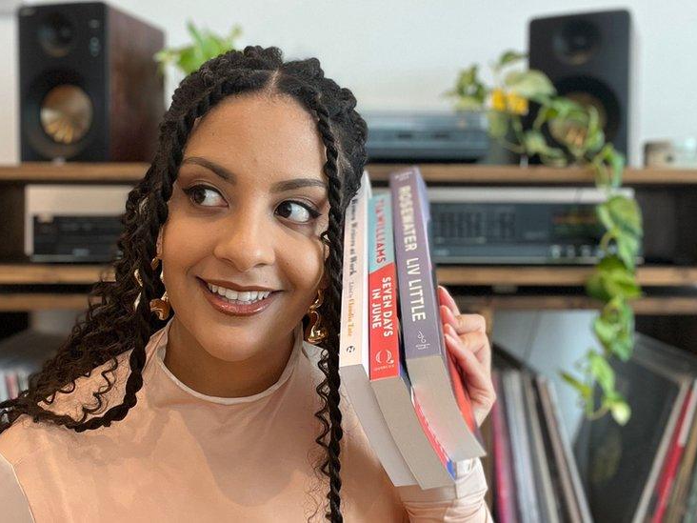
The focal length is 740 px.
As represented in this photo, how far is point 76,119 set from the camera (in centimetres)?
133

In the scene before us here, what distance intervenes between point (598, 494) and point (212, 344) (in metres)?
1.08

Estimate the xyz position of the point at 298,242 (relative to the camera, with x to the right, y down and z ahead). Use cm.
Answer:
(-4, -2, 65)

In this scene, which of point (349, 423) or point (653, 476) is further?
point (653, 476)

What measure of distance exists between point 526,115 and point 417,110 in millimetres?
209

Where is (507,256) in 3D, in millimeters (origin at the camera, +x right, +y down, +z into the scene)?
(275, -8, 1288)

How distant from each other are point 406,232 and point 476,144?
26.3 inches

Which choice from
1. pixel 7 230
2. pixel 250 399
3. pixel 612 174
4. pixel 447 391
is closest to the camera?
pixel 447 391

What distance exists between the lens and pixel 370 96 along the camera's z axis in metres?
1.59

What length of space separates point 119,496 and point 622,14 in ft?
3.74

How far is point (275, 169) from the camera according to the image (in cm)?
63

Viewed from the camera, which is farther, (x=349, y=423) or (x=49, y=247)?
(x=49, y=247)

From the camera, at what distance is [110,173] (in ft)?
4.01

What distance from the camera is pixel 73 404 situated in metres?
0.69

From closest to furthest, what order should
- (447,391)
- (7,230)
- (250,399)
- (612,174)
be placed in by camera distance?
(447,391) → (250,399) → (612,174) → (7,230)

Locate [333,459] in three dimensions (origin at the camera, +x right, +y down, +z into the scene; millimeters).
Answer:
(-14, 181, 673)

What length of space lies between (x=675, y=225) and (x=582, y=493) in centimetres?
63

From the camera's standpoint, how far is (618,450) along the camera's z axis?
56.5 inches

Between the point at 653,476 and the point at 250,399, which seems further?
the point at 653,476

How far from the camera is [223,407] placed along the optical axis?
70 centimetres

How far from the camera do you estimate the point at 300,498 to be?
0.69 metres

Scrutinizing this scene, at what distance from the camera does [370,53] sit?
1.59 m

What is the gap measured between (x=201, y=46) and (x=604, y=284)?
0.79 metres
